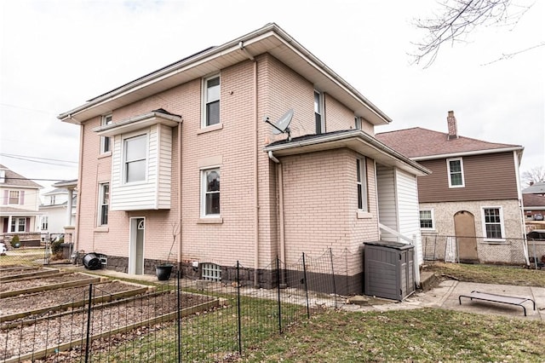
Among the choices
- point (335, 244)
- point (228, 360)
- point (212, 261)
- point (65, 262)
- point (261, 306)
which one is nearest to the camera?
point (228, 360)

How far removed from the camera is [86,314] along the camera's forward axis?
19.5ft

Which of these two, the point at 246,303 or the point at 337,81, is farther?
the point at 337,81

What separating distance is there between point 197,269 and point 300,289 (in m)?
3.60

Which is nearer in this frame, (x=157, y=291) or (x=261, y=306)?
(x=261, y=306)

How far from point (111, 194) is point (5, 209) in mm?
32010

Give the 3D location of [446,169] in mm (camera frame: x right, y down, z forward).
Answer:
(10616, -753, 18078)

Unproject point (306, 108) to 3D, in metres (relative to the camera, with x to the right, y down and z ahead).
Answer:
(1.21, -2.61, 10.65)

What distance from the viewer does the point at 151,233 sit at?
11.0 meters

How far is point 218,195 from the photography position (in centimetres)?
973

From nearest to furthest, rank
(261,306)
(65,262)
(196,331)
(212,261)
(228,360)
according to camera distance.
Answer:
(228,360) → (196,331) → (261,306) → (212,261) → (65,262)

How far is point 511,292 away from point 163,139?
11.6m

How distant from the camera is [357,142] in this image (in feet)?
24.4

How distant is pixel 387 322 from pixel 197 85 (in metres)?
9.12

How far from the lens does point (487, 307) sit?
6.66 metres

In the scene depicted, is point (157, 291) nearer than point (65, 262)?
Yes

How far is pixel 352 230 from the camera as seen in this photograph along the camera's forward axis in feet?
25.0

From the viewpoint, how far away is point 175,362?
3822 millimetres

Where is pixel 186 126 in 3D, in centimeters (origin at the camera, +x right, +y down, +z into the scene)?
(-309, -196, 1059)

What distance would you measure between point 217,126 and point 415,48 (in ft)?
21.2

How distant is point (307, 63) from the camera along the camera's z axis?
9.50 m

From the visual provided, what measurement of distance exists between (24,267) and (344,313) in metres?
13.5

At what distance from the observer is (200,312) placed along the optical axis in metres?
6.17
